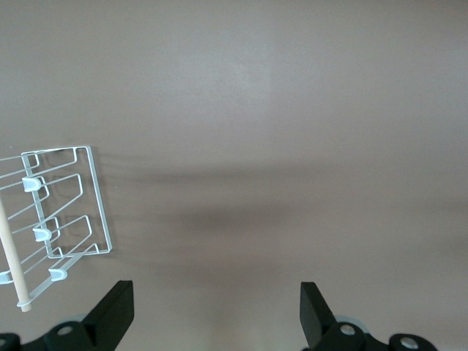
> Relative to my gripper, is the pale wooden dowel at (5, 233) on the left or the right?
left
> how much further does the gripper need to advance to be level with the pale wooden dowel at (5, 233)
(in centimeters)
24.6 centimeters
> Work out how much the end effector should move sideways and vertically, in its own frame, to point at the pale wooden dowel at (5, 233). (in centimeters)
left by 33.0 centimeters, down by 4.0 centimeters
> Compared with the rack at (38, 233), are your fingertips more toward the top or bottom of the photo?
bottom
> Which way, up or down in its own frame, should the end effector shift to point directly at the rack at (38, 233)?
down
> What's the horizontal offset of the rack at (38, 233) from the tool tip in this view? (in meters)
left by 0.297 meters
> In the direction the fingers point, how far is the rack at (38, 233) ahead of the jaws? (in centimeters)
26.7 centimeters
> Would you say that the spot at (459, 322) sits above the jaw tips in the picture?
no
